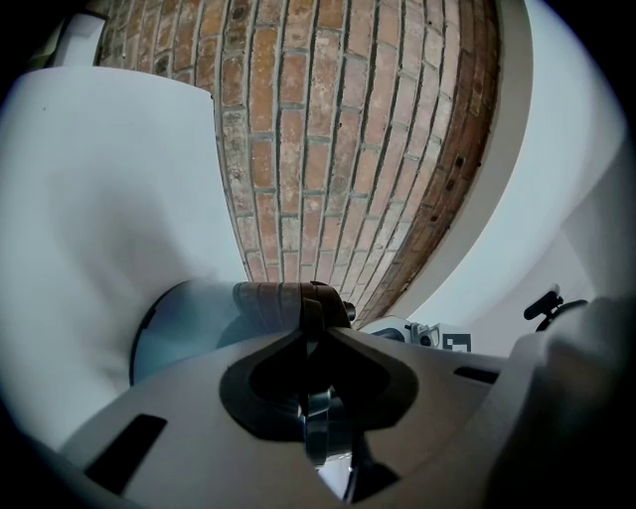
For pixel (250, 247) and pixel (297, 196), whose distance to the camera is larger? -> Pixel (250, 247), I'd say.
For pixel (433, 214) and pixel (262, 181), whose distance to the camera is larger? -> Pixel (433, 214), I'd say.
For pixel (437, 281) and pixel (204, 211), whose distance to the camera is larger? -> Pixel (437, 281), I'd say.
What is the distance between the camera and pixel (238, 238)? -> Roughly 0.399 meters from the viewpoint.
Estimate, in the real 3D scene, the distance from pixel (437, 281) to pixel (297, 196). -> My estimate is 0.542 meters.
